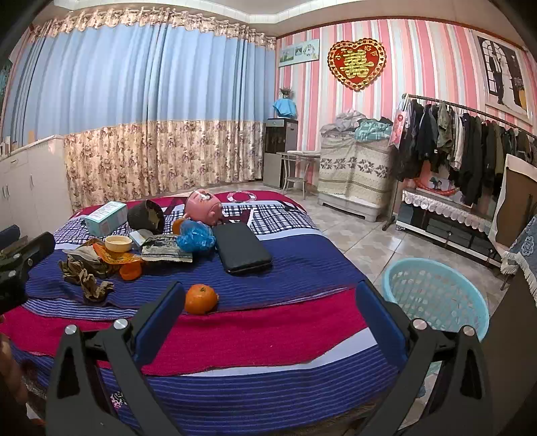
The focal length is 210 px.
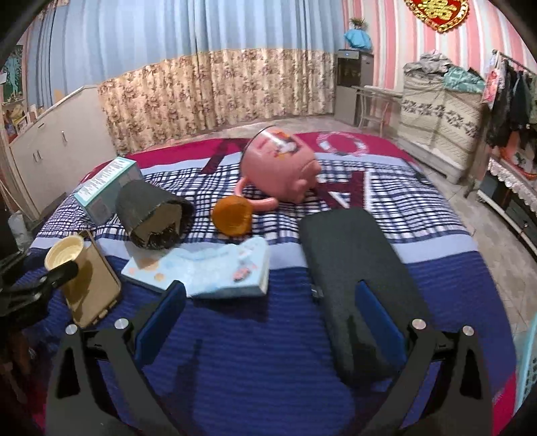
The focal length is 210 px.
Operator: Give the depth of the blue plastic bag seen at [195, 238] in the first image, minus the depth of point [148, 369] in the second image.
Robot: 23 centimetres.
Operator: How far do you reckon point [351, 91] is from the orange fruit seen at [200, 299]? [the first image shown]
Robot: Approx. 274 centimetres.
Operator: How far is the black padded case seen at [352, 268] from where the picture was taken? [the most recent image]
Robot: Approx. 15 centimetres.
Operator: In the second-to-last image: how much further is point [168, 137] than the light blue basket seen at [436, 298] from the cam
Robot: Approx. 180 centimetres.
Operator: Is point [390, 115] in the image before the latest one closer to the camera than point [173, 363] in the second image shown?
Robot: No.
